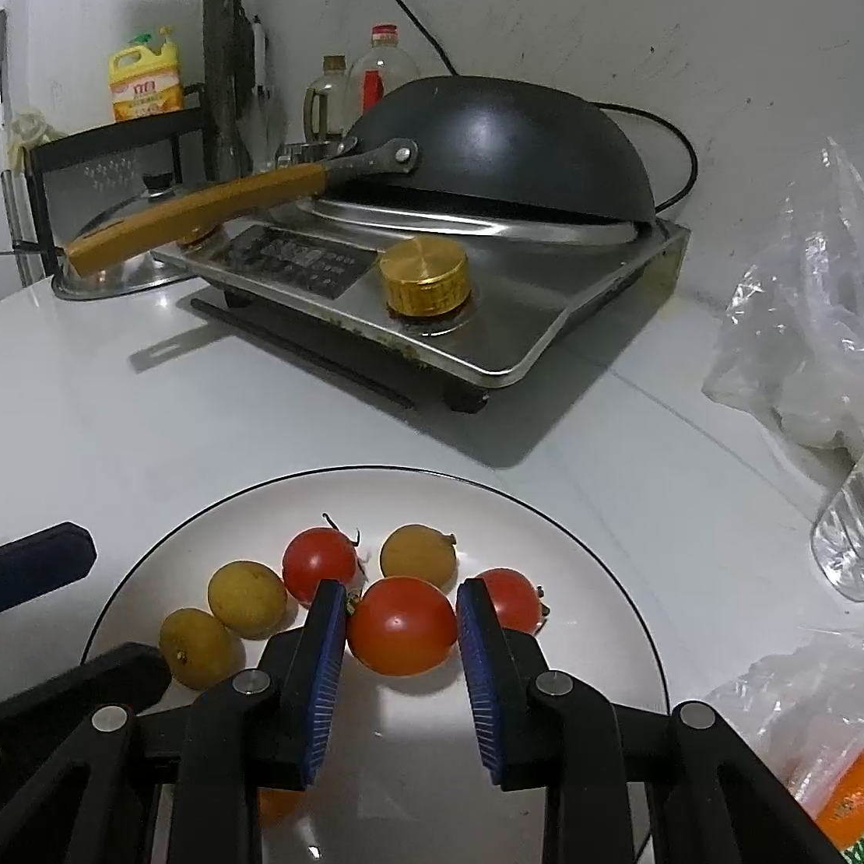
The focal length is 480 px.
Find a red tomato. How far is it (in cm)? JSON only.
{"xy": [400, 629], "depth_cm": 11.1}
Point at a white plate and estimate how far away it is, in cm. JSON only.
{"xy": [409, 861], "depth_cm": 10.1}
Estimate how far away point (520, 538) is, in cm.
16.6
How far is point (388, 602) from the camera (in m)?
0.115
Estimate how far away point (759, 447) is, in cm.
25.5
